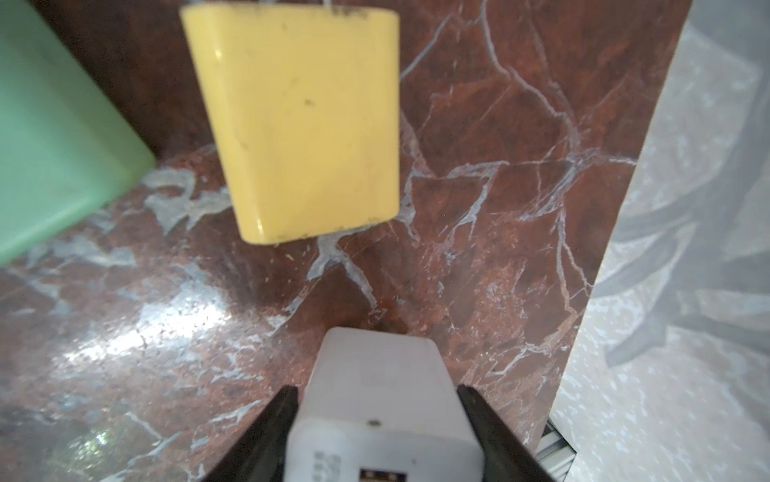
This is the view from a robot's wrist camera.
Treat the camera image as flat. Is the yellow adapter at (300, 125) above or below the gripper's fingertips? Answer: above
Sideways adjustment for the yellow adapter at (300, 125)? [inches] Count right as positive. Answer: -0.6
